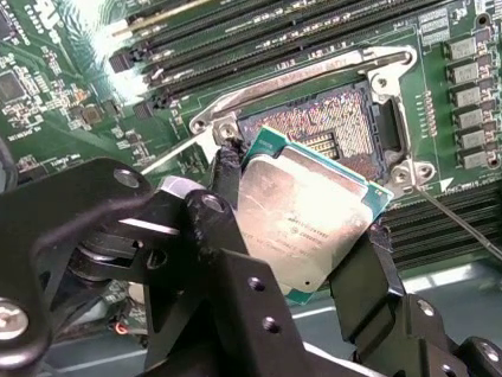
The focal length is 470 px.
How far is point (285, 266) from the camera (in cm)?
14.7
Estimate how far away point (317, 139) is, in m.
0.215
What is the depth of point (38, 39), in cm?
19.4
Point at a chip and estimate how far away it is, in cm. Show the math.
Position in the image: (307, 222)
Endpoints: (239, 188), (349, 249)
Size in pixels = sqrt((349 - 239)**2 + (249 - 188)**2) = 126 px
Physical size ~ 3.9 cm
Distance from the camera = focal length * physical size / size in pixels = 470 * 3.9 / 126 = 14.5 cm
